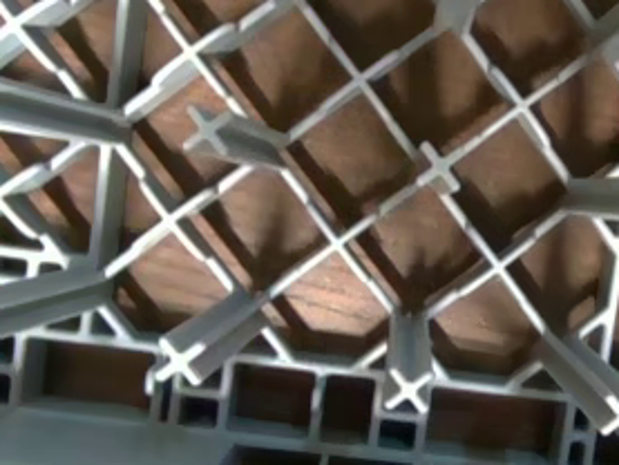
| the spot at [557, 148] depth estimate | 251 millimeters |
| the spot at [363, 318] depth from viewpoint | 264 millimeters |
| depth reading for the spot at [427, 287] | 261 millimeters |
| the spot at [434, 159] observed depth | 242 millimeters |
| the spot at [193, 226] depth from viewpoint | 266 millimeters |
